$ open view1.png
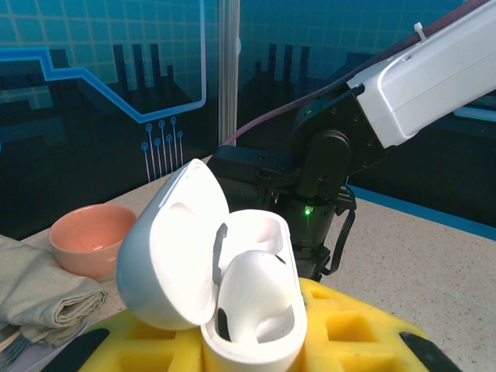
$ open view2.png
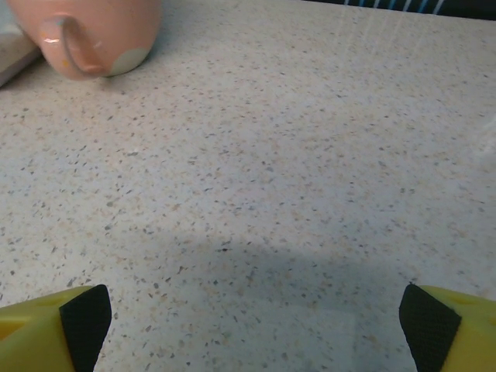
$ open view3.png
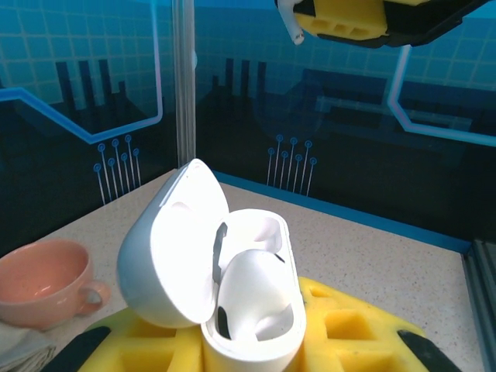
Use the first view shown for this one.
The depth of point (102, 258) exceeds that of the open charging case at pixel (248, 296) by 334 millimetres.
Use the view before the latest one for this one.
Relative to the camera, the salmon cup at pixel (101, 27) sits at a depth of 220 millimetres.
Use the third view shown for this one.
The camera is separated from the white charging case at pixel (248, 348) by 54 millimetres.
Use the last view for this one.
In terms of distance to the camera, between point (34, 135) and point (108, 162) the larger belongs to point (108, 162).
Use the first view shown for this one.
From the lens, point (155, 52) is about 639 millimetres away.
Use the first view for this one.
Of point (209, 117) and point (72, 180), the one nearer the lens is point (72, 180).
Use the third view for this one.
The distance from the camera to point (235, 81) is 740 millimetres.
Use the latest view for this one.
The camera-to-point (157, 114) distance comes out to 754 millimetres.
